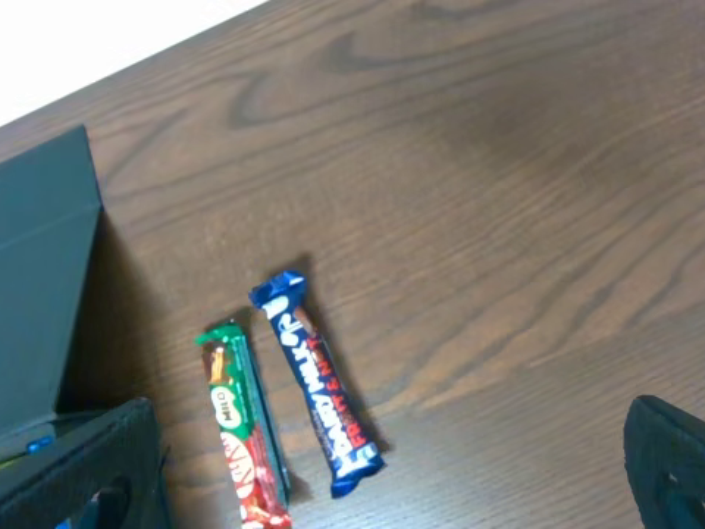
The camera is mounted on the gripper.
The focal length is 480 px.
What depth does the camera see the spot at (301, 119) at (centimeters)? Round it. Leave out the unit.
37
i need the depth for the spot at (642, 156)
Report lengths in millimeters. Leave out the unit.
309
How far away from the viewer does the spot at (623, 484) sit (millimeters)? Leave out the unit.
274
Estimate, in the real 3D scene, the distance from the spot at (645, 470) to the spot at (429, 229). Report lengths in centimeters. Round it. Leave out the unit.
26
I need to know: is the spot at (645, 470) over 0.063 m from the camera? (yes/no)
Yes
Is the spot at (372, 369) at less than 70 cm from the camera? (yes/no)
Yes
